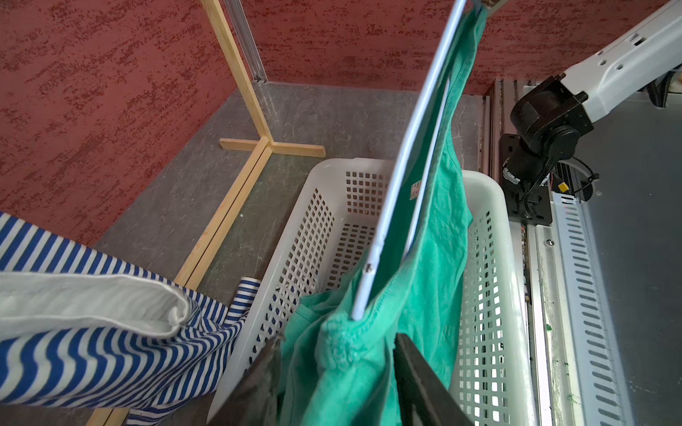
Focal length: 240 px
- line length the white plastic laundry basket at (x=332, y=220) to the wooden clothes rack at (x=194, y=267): 9 in.
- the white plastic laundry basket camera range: 16 in.
